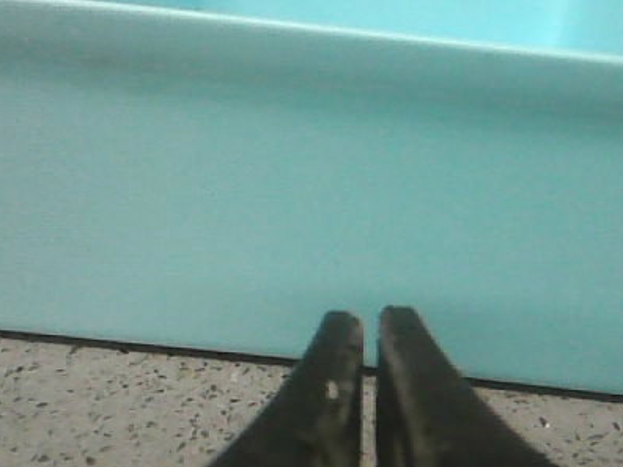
A string stretched from the surface at column 0, row 379 to the surface at column 392, row 236 would measure twelve centimetres.
The image puts the surface at column 211, row 102 at a depth of eighteen centimetres.
From the surface at column 535, row 104 to the surface at column 211, row 102 it is eight centimetres.
The distance between the camera and the surface at column 408, row 90 comes out to eighteen centimetres.
The range from the camera to the surface at column 0, row 379 is twenty-three centimetres.
